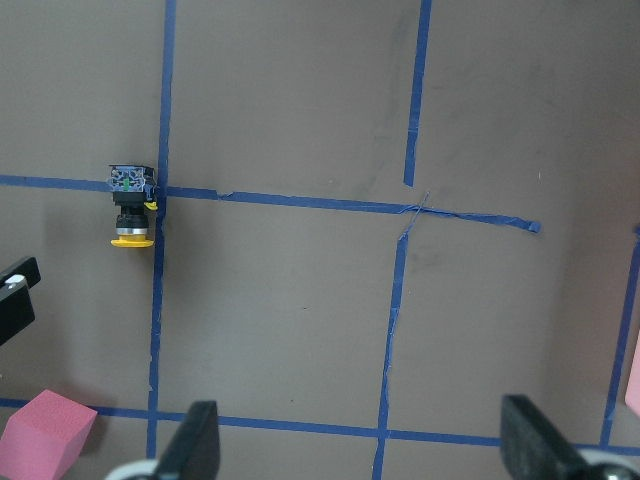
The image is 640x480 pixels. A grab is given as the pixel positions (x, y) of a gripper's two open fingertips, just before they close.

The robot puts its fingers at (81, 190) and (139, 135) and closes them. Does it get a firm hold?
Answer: No

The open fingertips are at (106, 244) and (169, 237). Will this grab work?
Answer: Yes

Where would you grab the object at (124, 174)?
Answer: [[113, 205], [171, 205]]

